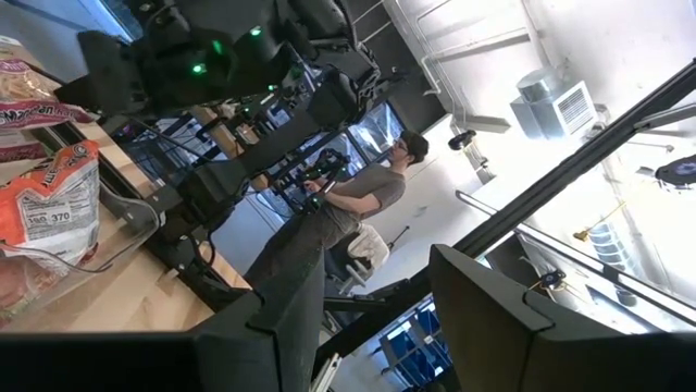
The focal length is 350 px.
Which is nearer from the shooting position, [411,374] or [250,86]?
[250,86]

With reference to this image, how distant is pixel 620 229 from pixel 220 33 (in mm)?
4294

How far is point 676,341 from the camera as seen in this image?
0.036 m

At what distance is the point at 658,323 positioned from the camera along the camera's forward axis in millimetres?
3411

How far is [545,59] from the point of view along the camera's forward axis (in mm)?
3124

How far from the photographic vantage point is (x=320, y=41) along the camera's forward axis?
0.320 meters

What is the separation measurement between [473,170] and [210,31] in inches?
207.14

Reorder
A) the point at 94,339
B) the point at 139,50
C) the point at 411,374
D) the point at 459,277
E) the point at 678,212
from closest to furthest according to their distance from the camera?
the point at 94,339, the point at 459,277, the point at 139,50, the point at 678,212, the point at 411,374

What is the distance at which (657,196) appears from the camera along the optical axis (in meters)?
2.935

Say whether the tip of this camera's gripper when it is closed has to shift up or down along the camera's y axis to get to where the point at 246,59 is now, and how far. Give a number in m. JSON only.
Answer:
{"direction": "up", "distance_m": 0.134}

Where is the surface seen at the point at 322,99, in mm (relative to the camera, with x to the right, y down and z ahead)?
(-45, -161, 570)

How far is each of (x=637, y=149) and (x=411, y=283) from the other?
10.538 ft

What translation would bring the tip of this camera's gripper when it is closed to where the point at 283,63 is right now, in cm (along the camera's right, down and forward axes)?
(-7.1, -14.2, 20.9)

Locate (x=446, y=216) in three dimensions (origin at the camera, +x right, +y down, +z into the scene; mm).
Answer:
(1387, 237, 5075)

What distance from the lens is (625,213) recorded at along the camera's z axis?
334.6 cm

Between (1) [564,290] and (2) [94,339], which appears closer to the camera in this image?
(2) [94,339]

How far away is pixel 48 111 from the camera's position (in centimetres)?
32.1

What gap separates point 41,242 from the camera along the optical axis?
0.272 metres

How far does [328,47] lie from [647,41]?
3015 mm

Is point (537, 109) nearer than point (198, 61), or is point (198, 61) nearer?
point (198, 61)

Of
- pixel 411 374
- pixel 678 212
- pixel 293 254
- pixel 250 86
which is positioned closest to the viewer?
pixel 250 86

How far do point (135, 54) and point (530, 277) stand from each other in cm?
604.2

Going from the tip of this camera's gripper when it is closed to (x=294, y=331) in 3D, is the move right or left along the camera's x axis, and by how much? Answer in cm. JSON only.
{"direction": "left", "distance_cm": 2.1}

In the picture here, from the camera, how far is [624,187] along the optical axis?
10.503 feet

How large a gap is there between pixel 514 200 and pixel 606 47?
2.777 metres

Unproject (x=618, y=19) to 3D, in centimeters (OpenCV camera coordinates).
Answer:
(186.6, -125.5, 242.5)

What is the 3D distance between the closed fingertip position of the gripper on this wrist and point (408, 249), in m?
5.003
